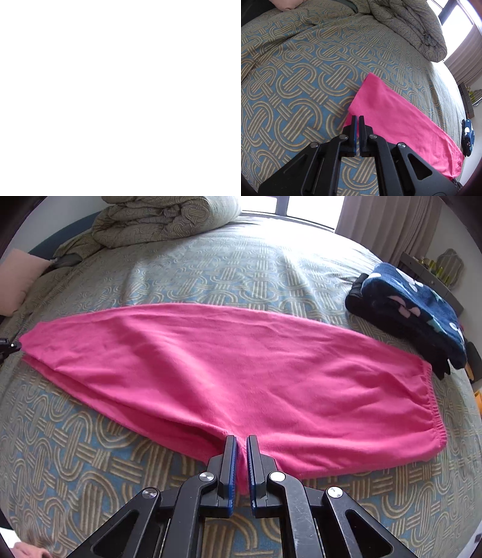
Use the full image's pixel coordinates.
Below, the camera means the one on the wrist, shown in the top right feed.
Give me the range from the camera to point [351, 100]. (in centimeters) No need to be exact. Roughly 16 cm.
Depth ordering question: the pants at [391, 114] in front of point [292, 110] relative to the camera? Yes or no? No
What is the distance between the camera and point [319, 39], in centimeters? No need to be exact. Depth: 21 cm.
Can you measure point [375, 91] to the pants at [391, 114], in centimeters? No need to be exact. Straight line: 5 cm.
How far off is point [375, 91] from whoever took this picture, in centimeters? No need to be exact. 17 cm or so.
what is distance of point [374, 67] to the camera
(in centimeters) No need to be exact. Estimated at 22 cm.
